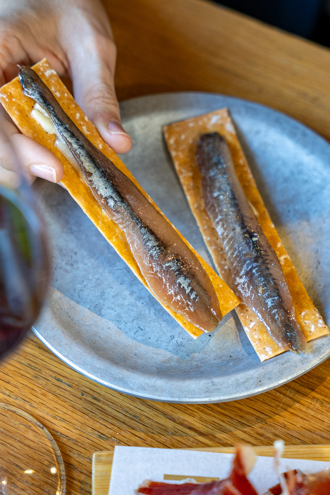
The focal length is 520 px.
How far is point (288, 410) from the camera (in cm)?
19.3
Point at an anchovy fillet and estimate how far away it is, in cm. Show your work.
Location: (135, 221)
Opposite edges: (23, 67), (215, 326)
Apparent span = √((215 - 23)² + (326 - 67)²) = 322 px
Real span ≈ 13.0 cm
Depth = focal length × real span / apparent span = 520 × 13.0 / 322 = 21.0 cm
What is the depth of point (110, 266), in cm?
22.2
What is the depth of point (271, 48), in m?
0.291
